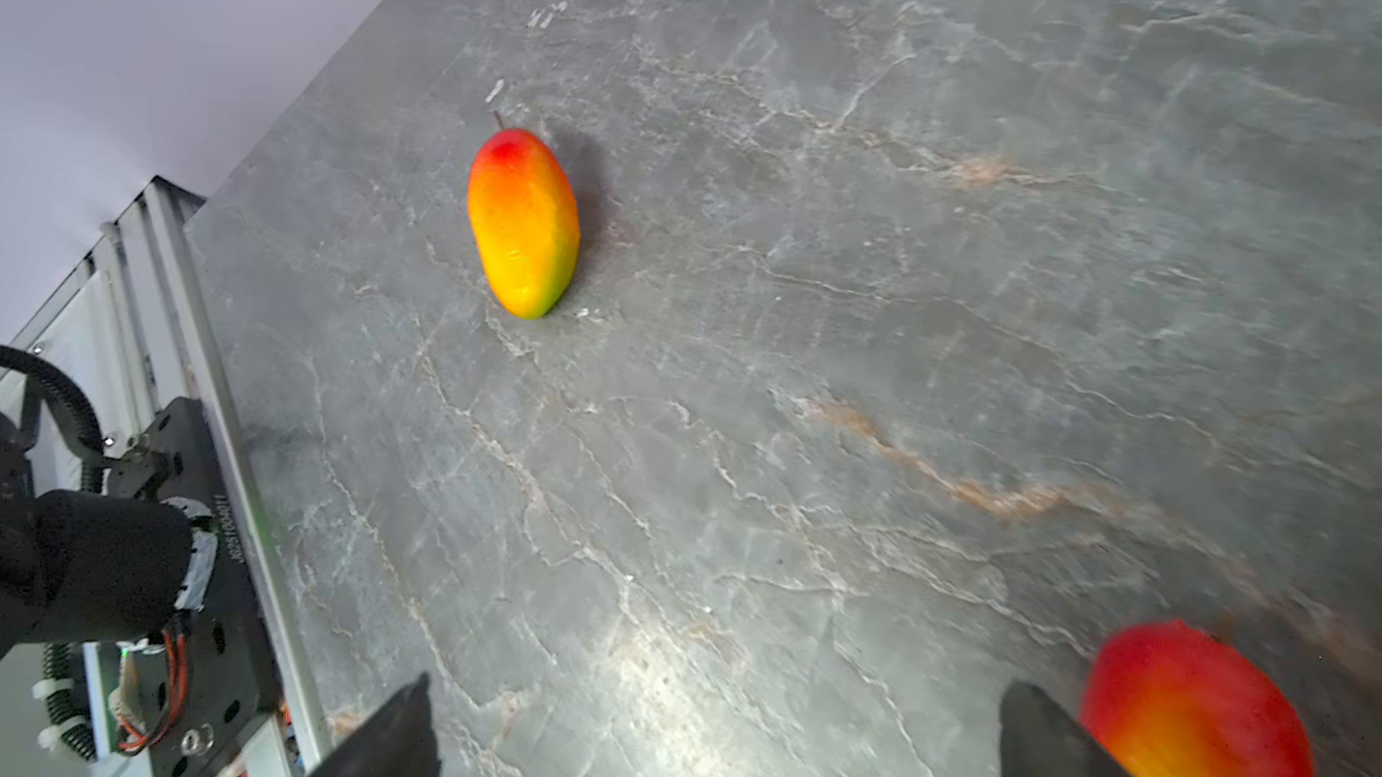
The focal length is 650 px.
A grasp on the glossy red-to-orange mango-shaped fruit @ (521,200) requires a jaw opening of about 1.8in.
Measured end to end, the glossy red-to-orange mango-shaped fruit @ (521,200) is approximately 3.0in.
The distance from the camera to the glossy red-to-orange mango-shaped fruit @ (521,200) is 11.1in.
